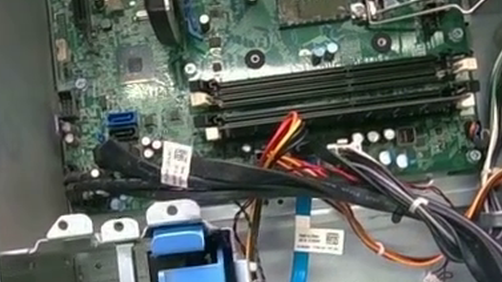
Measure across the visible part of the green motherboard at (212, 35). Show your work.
Real span ~ 24.7 cm
Opposite edges: (52, 35), (468, 35)
Span in pixels = 468 - 52 = 416 px
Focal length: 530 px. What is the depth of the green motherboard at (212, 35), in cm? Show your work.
Depth = focal length * real span / span in pixels = 530 * 24.7 / 416 = 31.5 cm
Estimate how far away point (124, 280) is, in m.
0.17
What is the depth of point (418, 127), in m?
0.31
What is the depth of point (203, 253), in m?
0.17
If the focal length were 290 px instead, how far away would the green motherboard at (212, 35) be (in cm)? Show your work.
Depth = focal length * real span / span in pixels = 290 * 24.7 / 416 = 17.2 cm
